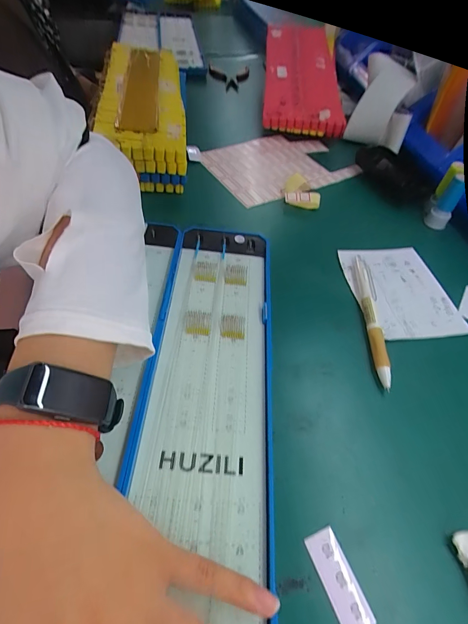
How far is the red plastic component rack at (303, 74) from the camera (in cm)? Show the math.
Opposite edges: (303, 26), (303, 136)
True size across the view ≈ 17.5 cm
Size in the image = 136 - 26 = 110 px
Focal length ≈ 340 px
Distance = focal length * true size / size in the image = 340 * 17.5 / 110 = 54.1 cm
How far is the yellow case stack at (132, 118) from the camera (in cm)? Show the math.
Opposite edges: (143, 48), (142, 191)
True size across the view ≈ 19.5 cm
Size in the image = sqrt((143 - 142)^2 + (191 - 48)^2) = 143 px
Distance = focal length * true size / size in the image = 340 * 19.5 / 143 = 46.4 cm
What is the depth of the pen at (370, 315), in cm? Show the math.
Opposite edges: (357, 256), (388, 391)
True size across the view ≈ 12.3 cm
Size in the image = sqrt((388 - 357)^2 + (391 - 256)^2) = 139 px
Distance = focal length * true size / size in the image = 340 * 12.3 / 139 = 30.1 cm
